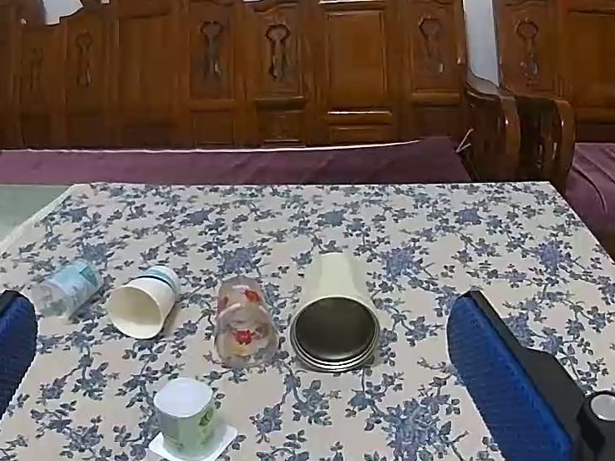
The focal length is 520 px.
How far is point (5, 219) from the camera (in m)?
0.942
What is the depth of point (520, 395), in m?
0.077
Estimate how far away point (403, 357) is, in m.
0.495
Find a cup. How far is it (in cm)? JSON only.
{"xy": [140, 306], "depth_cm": 56.9}
